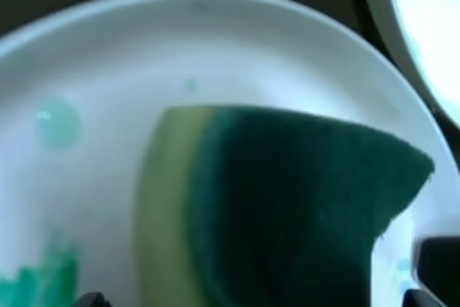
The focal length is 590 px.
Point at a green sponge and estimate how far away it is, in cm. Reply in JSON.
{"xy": [275, 189], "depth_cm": 11.8}
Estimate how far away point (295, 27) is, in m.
0.146
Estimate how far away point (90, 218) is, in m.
0.124
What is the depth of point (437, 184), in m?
0.178
